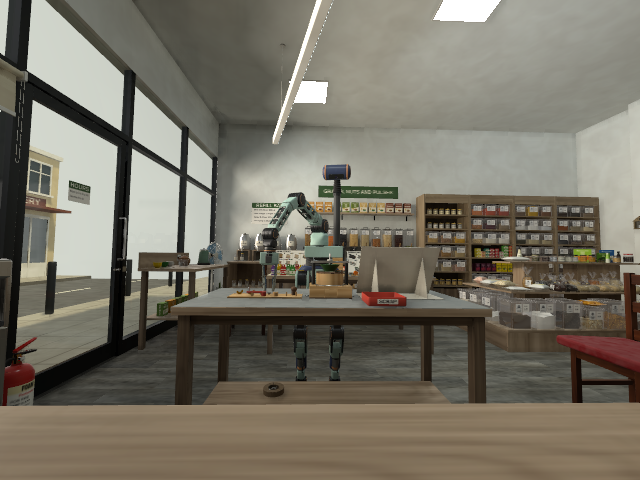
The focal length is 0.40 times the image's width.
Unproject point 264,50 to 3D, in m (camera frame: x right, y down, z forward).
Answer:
(-0.705, -2.408, 3.465)

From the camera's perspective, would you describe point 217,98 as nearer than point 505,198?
Yes

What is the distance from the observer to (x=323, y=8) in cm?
169.7

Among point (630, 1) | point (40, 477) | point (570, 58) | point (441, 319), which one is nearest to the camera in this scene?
point (40, 477)

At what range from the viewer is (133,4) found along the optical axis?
282.1 cm

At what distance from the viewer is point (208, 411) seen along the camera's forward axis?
246 mm

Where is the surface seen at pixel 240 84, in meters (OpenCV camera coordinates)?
(-1.215, -2.377, 4.170)

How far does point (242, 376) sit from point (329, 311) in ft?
5.119

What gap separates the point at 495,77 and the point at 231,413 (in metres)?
5.162

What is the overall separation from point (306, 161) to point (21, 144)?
13.600 feet

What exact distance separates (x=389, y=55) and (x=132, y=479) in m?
4.325

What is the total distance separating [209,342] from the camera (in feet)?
10.231

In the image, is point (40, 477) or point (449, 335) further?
point (449, 335)

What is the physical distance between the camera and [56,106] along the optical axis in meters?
2.012

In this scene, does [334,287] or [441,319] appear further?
[334,287]

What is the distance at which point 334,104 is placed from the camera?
15.395 feet

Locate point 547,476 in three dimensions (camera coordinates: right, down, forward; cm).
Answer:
(14.8, 15.4, 17.8)

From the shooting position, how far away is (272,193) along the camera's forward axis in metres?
5.391

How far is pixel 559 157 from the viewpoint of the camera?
18.457ft

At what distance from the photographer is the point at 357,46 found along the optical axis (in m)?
3.379

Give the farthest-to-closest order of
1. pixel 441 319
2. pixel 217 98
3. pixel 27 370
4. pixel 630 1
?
pixel 217 98 → pixel 630 1 → pixel 27 370 → pixel 441 319

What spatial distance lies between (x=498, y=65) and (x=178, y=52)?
4.241 meters

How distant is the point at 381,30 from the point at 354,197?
2.778 metres
